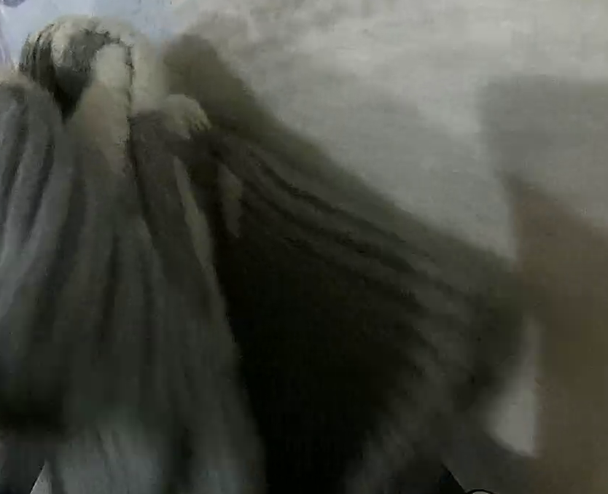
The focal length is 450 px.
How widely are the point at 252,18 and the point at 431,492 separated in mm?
123

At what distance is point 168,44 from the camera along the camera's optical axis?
141 mm

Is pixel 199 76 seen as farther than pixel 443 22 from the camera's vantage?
Yes

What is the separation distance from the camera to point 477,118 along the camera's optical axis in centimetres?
8.0

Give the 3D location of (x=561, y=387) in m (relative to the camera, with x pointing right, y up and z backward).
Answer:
(0.059, -0.028, -0.085)

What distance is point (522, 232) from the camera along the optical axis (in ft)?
0.269

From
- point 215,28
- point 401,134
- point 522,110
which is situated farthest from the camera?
point 215,28

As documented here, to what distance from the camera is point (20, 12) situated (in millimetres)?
239

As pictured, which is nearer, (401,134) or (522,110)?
(522,110)

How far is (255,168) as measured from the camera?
4.52 inches

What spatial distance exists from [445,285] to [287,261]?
0.038 m

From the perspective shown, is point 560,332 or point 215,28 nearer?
point 560,332

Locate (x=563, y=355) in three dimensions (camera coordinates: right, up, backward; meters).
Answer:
(0.057, -0.021, -0.083)

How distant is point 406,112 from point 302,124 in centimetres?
3.2

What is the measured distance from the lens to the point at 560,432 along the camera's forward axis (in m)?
0.087

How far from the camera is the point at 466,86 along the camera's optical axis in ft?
0.258

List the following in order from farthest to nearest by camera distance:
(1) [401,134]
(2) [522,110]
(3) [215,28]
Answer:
(3) [215,28]
(1) [401,134]
(2) [522,110]

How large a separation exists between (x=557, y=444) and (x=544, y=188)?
60 millimetres

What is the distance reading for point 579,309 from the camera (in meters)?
0.077

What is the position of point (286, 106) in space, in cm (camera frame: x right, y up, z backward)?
(-0.4, 3.7, -11.6)

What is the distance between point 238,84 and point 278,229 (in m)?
0.047

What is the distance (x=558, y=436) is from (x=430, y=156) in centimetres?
7.0

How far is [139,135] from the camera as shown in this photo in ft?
0.357
